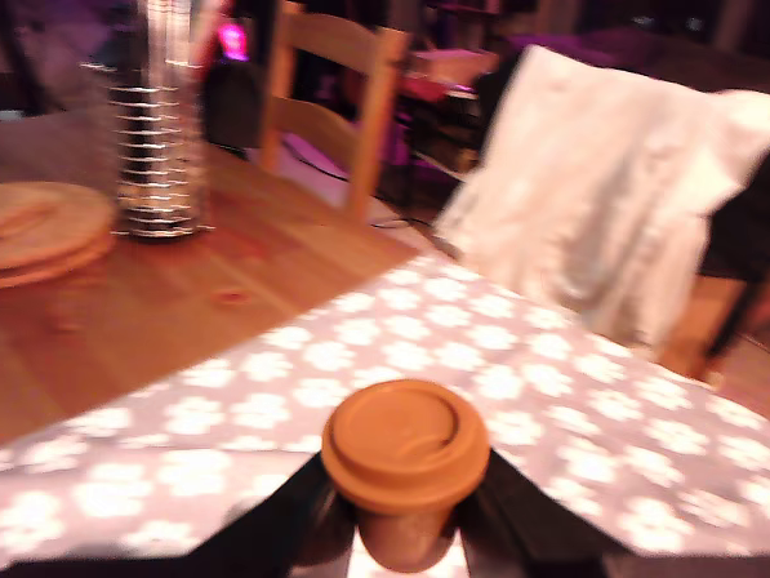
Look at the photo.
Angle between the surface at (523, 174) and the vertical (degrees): 24 degrees
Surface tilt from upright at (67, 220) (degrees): 87 degrees
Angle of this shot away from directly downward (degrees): 60 degrees
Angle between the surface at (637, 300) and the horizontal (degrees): 82 degrees
